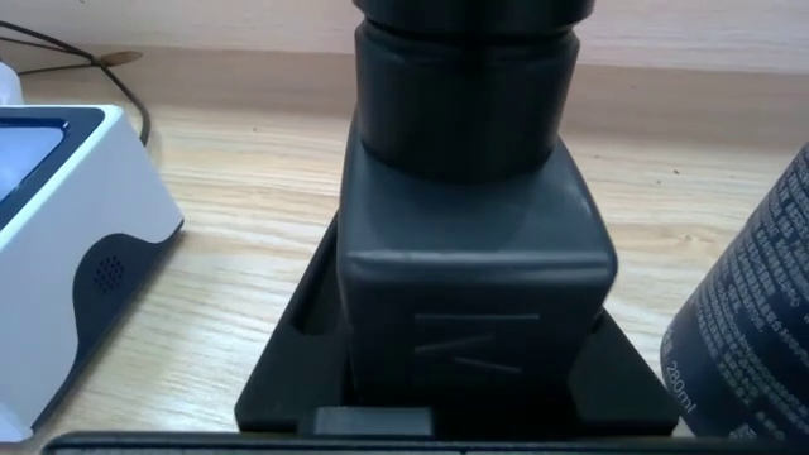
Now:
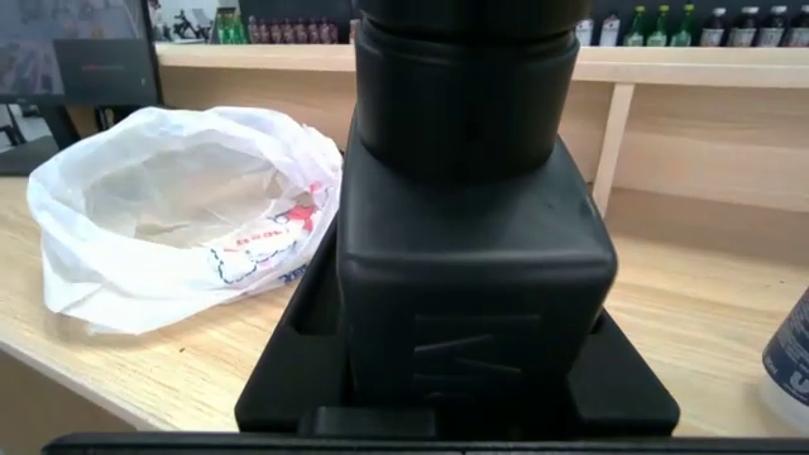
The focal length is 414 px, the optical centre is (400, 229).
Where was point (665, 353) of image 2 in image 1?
hidden
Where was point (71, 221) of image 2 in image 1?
out of view
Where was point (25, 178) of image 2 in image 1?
out of view
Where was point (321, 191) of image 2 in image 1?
out of view
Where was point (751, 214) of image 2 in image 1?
[633, 77]
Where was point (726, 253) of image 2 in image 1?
[600, 135]
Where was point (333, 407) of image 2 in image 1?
on the gripper
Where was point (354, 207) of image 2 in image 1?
on the gripper
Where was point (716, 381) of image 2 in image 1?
hidden
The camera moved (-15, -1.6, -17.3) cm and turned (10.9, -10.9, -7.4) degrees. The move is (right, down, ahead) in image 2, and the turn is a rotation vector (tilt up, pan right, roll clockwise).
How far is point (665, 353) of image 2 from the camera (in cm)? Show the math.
Match in image 1: hidden, so can't triangulate
Depth ~ 32.2 cm
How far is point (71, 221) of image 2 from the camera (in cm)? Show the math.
Match in image 1: out of view, so can't triangulate
Depth ~ 41.3 cm
